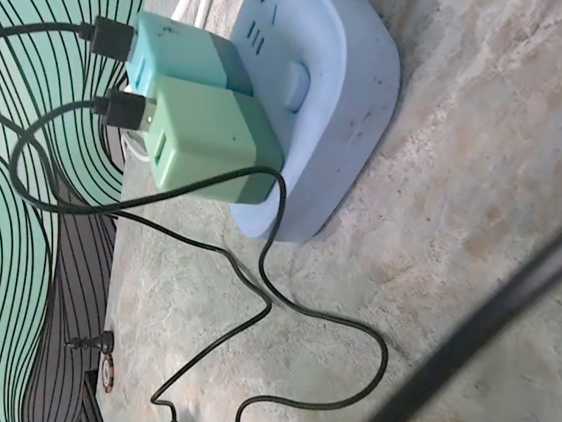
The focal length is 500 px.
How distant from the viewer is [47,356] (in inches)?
22.50

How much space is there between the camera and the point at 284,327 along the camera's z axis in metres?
0.231

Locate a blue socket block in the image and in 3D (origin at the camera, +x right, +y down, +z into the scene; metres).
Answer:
[327,77], at (0.016, -0.042, 0.180)

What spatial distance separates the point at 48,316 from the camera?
56.2cm

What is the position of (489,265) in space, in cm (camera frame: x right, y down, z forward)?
(6.2, 1.6, 14.7)

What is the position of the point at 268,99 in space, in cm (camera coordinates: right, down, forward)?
(-0.5, -4.1, 21.0)

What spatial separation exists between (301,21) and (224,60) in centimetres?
4.4

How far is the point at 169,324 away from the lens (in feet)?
1.212

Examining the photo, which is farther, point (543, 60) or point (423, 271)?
point (423, 271)

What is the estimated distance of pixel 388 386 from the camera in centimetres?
17.2

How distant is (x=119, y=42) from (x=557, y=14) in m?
0.158

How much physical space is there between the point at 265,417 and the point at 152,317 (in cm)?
20.3

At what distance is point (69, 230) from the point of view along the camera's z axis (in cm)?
55.2

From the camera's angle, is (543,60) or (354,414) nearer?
(543,60)

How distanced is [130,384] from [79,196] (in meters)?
0.211

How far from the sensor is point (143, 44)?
20.9 centimetres

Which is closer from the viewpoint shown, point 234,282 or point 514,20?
point 514,20

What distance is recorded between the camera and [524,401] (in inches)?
5.18
